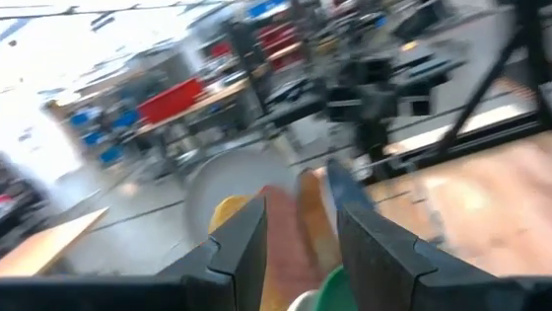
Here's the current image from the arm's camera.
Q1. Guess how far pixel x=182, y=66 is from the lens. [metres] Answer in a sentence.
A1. Pixel x=182, y=66 lies at roughly 4.17 m from the camera.

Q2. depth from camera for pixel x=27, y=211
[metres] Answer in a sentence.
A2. In this image, the depth of pixel x=27, y=211 is roughly 2.45 m.

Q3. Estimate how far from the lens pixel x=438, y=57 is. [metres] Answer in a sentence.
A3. Looking through the camera, pixel x=438, y=57 is about 1.20 m away.

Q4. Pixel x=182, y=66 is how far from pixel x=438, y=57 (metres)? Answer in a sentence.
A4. The straight-line distance between pixel x=438, y=57 and pixel x=182, y=66 is 3.58 m.

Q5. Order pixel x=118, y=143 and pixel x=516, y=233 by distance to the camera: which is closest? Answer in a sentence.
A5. Looking at pixel x=118, y=143 and pixel x=516, y=233, what sits nearer the lens is pixel x=516, y=233.

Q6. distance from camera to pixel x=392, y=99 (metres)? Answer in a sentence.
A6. Looking through the camera, pixel x=392, y=99 is about 0.52 m away.

